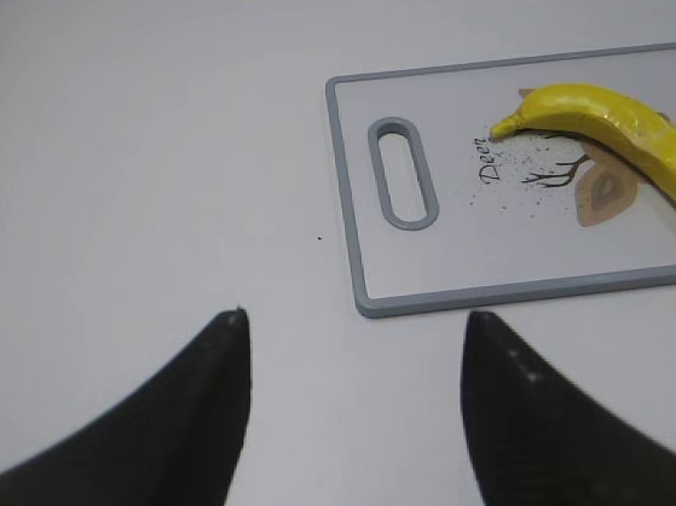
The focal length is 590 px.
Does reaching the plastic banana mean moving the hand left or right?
right
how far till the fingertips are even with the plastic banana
32.7 centimetres
